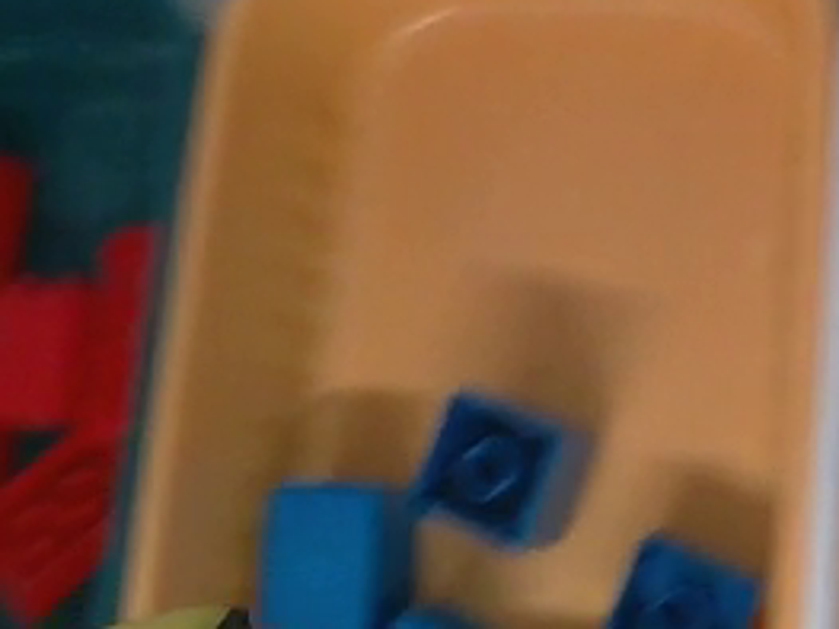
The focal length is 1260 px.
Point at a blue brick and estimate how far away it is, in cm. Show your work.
Location: (502, 470)
Endpoints: (433, 447), (573, 500)
Size in pixels = √((573 − 433)² + (500 − 447)²) = 150 px
Physical size ≈ 3.9 cm
Depth = focal length × physical size / size in pixels = 1260 × 3.9 / 150 = 32.8 cm
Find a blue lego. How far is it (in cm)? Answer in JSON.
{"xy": [677, 627], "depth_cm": 31.3}
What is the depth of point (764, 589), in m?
0.325
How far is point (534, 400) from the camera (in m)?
0.356
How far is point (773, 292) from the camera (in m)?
0.343
